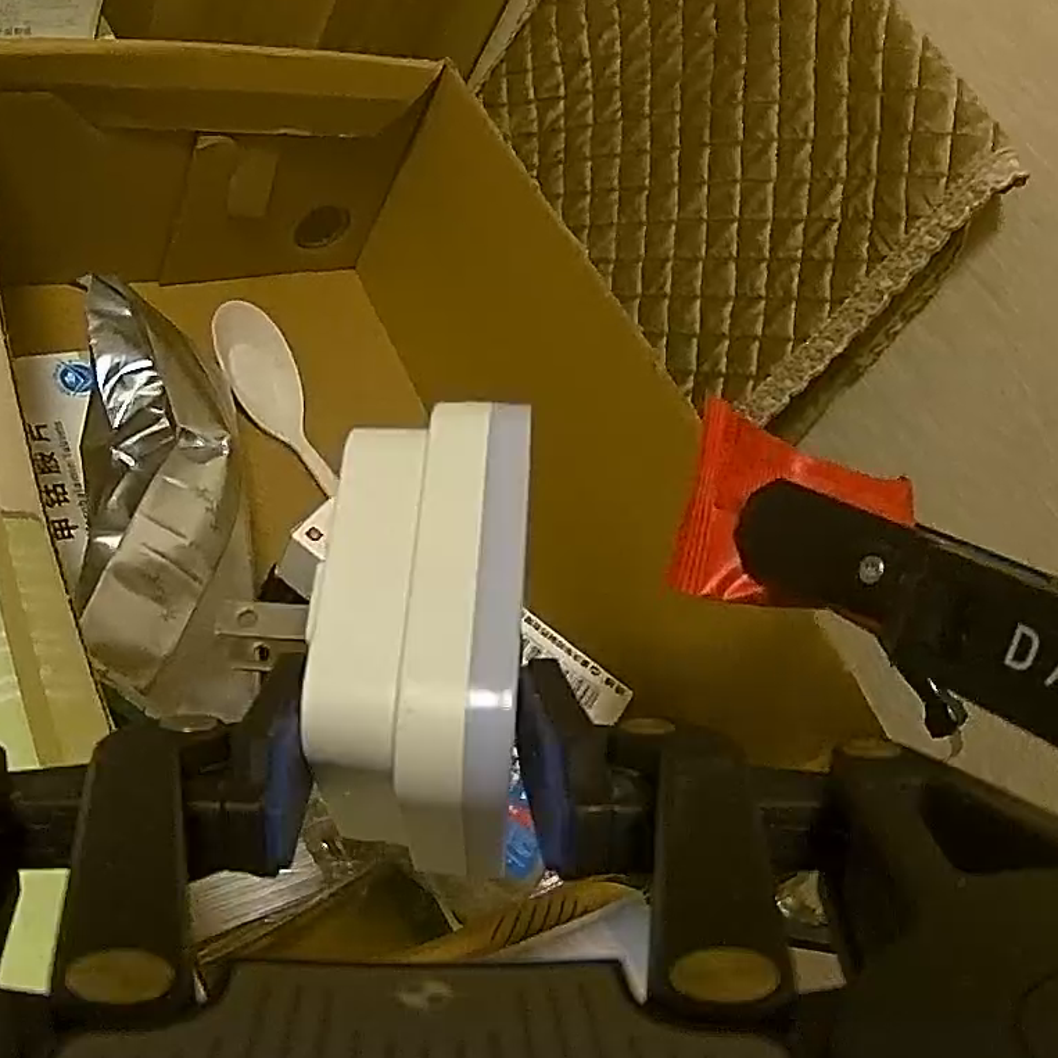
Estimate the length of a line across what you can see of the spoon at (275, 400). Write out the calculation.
True size ≈ 8.2 cm
Endpoints: (231, 301), (306, 470)
Size in the image = √((306 − 231)² + (470 − 301)²) = 185 px
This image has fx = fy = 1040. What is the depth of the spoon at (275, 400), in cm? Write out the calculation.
Distance = focal length × true size ÷ size in the image = 1040 × 8.2 ÷ 185 = 46.1 cm
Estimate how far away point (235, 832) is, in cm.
9.8
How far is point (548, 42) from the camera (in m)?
0.849
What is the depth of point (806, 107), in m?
0.691
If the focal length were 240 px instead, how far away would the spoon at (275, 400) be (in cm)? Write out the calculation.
Distance = focal length × true size ÷ size in the image = 240 × 8.2 ÷ 185 = 10.6 cm
